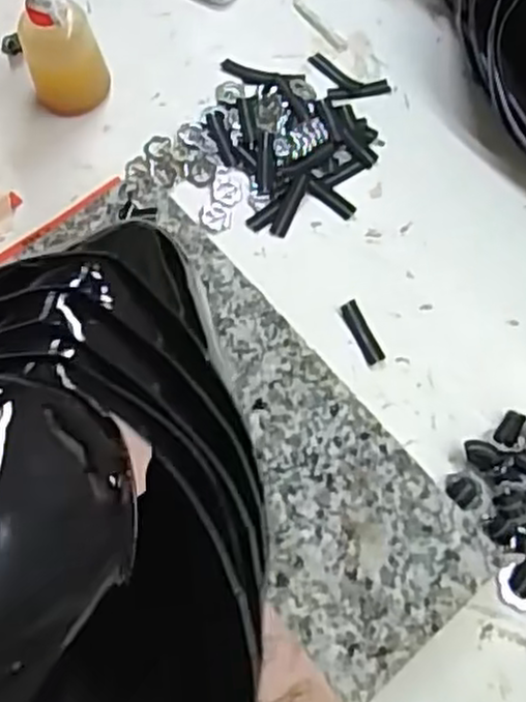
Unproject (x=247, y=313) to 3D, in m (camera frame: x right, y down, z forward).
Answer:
(-0.011, -0.029, 0.569)

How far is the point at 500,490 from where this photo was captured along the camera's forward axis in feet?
1.789

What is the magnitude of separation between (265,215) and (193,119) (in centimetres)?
11.4

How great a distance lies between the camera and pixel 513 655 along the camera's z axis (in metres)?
0.523

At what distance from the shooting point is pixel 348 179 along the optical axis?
2.070 ft

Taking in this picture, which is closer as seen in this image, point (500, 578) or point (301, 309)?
point (500, 578)

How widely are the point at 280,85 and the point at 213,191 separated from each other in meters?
0.116

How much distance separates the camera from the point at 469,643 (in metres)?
0.525

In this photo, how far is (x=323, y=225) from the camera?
61.8cm

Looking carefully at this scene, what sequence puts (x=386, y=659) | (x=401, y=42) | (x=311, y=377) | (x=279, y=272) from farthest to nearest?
(x=401, y=42) > (x=279, y=272) > (x=311, y=377) > (x=386, y=659)

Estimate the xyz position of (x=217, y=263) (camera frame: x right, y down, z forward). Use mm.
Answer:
(-34, -67, 583)

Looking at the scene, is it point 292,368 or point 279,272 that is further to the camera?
point 279,272

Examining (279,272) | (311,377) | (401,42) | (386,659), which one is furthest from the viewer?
(401,42)

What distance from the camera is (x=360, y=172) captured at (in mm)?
634

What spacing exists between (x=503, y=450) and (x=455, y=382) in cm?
5.6

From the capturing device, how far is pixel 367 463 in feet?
1.754

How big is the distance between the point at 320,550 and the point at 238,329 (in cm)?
15.5

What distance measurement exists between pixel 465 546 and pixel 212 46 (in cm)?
45.9

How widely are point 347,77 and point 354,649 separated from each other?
0.446 meters

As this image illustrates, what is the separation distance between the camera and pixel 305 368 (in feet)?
1.822

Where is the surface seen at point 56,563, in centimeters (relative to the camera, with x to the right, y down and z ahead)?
(-7.1, 7.1, 27.8)

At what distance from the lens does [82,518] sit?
0.274 meters

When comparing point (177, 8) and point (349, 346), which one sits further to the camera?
point (177, 8)
